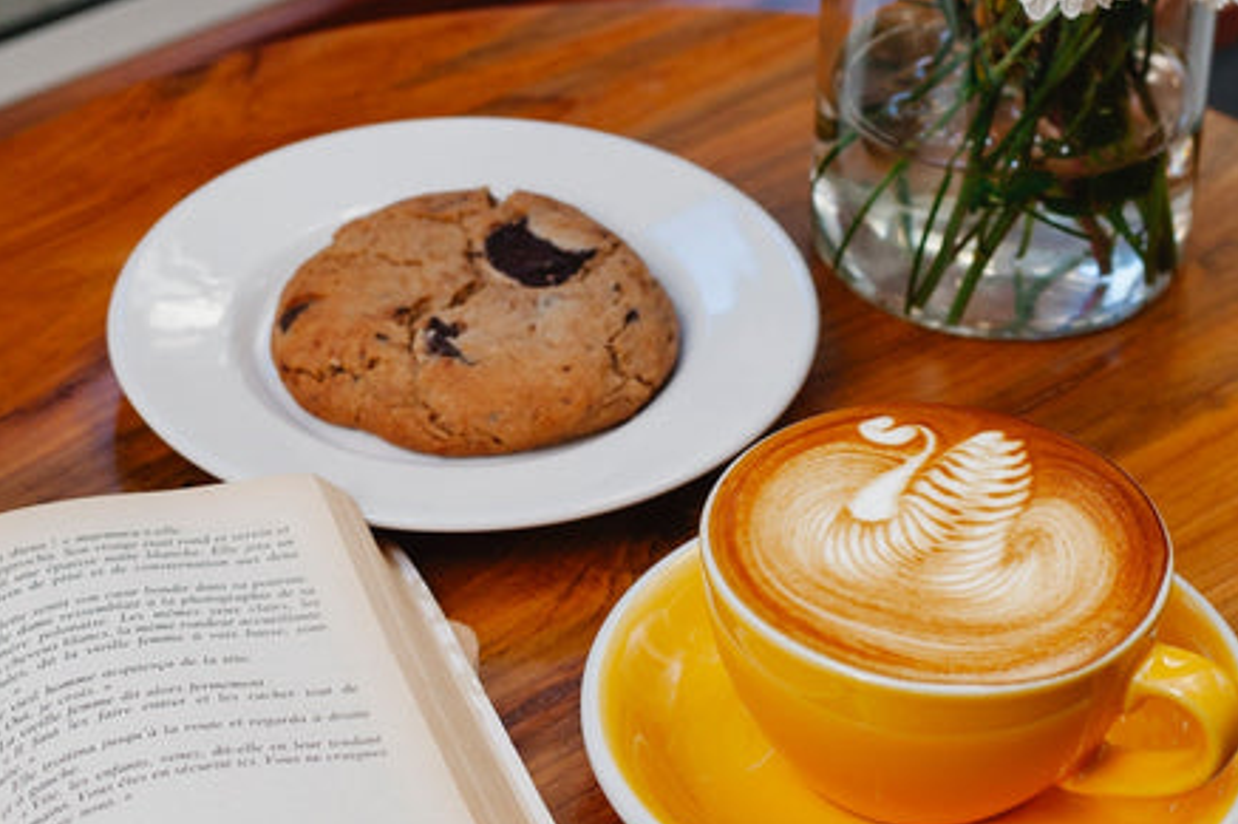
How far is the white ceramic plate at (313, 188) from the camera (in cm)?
100.2
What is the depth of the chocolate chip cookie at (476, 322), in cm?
95.9
